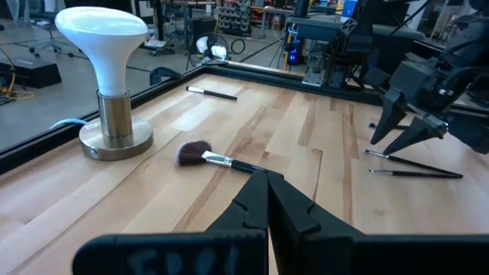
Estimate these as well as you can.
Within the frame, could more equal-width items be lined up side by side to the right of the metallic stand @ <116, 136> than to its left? yes
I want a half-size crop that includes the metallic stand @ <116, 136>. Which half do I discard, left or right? right
